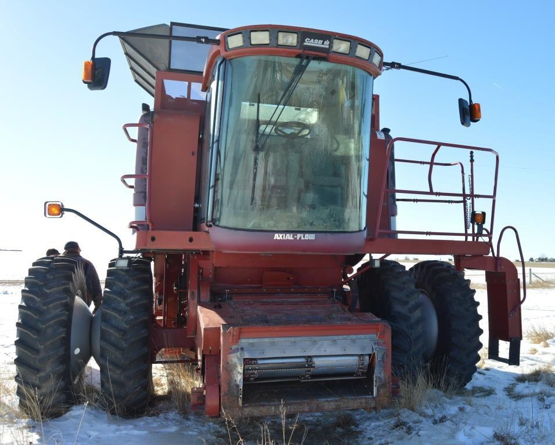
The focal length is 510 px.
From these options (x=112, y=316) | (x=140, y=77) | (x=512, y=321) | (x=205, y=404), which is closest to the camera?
(x=205, y=404)

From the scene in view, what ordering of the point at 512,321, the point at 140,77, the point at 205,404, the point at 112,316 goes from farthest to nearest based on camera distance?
the point at 140,77, the point at 512,321, the point at 112,316, the point at 205,404

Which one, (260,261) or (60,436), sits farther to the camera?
(260,261)

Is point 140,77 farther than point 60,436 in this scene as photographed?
Yes

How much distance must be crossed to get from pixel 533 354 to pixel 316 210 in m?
5.16

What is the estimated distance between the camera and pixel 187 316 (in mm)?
5043

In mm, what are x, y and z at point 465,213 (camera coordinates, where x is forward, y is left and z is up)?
(5551, -2069, 99)

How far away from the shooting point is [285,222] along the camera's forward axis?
4289 millimetres

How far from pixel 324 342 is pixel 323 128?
1812mm

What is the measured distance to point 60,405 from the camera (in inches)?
185

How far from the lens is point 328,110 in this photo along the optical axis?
439cm

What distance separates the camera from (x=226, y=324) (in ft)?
13.3

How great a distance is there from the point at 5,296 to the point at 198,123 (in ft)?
47.3

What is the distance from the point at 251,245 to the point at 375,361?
139 centimetres

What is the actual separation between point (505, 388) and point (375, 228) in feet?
8.37

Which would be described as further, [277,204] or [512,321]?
[512,321]

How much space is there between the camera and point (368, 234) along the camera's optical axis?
5.35m

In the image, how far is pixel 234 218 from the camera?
428 centimetres

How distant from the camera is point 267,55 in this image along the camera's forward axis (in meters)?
4.23

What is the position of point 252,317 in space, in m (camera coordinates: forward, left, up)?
(4.51, 0.23, -0.85)

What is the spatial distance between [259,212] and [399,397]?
198 centimetres

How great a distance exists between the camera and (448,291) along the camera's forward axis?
5914mm

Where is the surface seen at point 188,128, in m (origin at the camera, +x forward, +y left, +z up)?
(5.34, 0.94, 0.99)
